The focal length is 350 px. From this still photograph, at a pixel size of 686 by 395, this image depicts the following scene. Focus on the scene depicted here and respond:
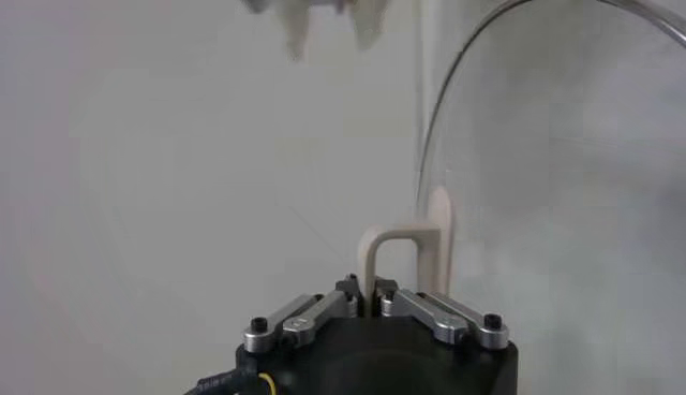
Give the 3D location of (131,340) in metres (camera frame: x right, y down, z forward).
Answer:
(-0.383, 0.248, 0.620)

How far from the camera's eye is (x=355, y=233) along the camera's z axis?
61.3cm

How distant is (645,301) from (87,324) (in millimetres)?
760

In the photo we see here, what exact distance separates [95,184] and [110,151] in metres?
0.059

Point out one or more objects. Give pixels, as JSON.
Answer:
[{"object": "lid handle", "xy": [398, 258]}]

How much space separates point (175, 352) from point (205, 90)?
1.513 feet

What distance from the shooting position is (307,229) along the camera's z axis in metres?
0.605

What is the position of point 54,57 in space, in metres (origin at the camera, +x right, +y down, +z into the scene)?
(-0.440, -0.215, 0.525)

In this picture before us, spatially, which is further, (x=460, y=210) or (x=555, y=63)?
(x=460, y=210)

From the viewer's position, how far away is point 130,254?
0.590m

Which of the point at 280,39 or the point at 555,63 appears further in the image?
the point at 280,39

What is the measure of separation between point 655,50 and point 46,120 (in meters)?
0.721

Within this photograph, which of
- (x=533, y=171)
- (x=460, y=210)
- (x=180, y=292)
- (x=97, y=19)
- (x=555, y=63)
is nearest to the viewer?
(x=555, y=63)

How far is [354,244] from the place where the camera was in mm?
616

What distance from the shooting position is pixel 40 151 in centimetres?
54.7

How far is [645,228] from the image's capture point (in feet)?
0.617

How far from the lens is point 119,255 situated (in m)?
0.589

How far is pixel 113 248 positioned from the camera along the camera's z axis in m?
0.585
